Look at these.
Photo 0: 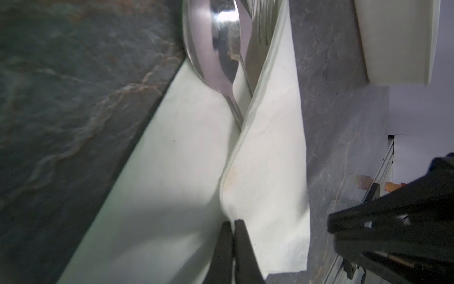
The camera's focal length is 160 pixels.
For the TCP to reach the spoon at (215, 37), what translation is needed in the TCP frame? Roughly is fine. To get to the spoon at (215, 37): 1 centimeter to the left, 9 centimeters up and 3 centimeters forward.
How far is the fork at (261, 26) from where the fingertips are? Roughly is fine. 12 centimeters in a straight line.
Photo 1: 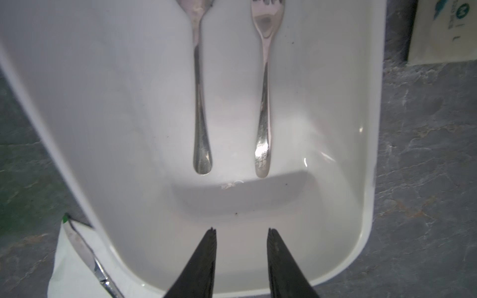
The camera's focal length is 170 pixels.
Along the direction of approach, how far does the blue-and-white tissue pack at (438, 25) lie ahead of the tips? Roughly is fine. 6 centimeters from the fingertips.
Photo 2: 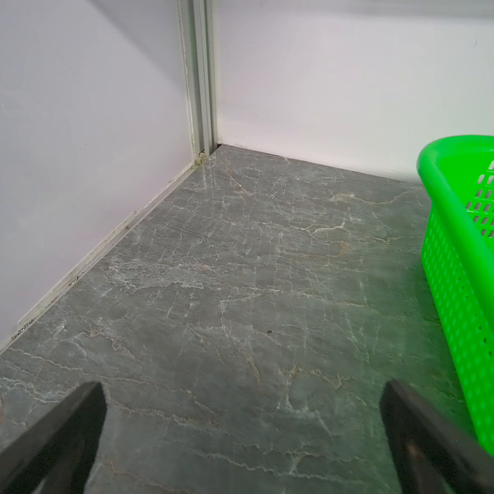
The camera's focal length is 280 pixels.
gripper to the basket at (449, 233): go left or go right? Right.
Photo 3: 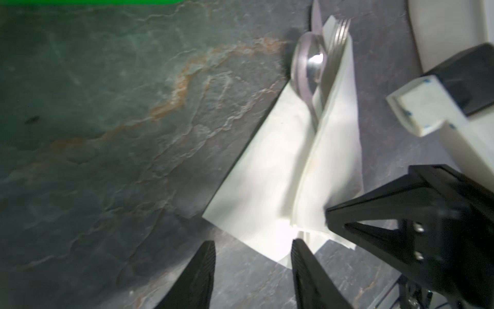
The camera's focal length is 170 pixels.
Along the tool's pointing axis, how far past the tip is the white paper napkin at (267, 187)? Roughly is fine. 5 centimeters from the fingertips.
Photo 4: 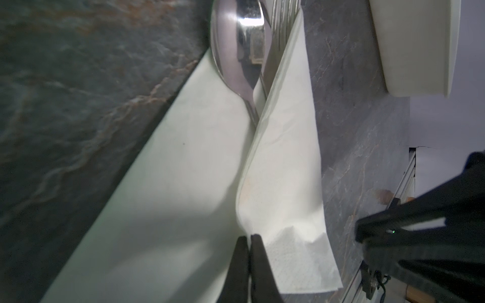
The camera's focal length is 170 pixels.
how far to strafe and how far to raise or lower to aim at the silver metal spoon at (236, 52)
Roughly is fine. The offset is 0 centimeters to the left and 9 centimeters up.
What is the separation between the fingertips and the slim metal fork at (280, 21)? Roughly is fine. roughly 13 centimeters
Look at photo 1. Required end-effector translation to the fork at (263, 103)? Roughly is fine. That's 2 centimeters to the right, 5 centimeters up and 8 centimeters forward.
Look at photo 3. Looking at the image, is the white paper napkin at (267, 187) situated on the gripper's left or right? Right, as far as I can tell.
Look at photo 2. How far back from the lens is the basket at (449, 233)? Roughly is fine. Looks like 17 centimeters.
